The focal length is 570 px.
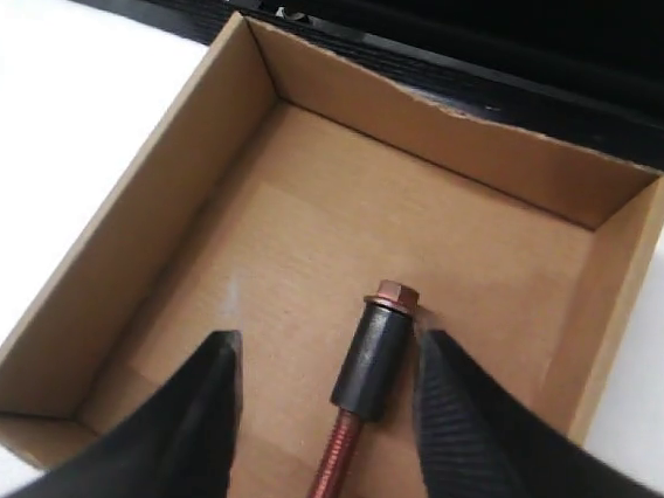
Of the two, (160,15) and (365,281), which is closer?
(365,281)

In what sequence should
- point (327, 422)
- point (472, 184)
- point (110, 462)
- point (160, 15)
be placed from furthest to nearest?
point (160, 15) > point (472, 184) > point (327, 422) > point (110, 462)

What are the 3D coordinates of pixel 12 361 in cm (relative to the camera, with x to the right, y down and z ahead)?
(-9.2, 3.2, 16.8)

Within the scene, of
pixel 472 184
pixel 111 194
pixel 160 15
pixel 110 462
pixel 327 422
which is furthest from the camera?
pixel 160 15

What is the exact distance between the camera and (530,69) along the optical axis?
0.249 metres

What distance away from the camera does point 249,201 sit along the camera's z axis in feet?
0.755

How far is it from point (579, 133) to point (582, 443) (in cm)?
12.8

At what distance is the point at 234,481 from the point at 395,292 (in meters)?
0.083

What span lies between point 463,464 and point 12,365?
13.8cm

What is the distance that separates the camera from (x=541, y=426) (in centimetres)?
8.3

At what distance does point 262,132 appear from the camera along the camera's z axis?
0.782ft

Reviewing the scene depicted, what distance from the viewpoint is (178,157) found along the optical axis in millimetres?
193

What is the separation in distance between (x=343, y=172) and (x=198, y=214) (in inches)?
2.40

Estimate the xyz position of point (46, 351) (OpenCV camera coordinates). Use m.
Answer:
(-0.088, 0.031, 0.178)

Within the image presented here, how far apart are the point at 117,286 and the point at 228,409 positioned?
110mm

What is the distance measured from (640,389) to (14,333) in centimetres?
20.0

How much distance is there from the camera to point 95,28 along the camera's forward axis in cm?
26.9

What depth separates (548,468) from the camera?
0.073 m

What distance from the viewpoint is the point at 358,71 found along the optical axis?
194mm

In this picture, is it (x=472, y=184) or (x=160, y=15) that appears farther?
(x=160, y=15)

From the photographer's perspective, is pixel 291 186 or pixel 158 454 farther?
pixel 291 186

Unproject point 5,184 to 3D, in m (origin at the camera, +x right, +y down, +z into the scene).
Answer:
(-0.140, -0.028, 0.245)

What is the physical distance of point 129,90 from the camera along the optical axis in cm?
25.6
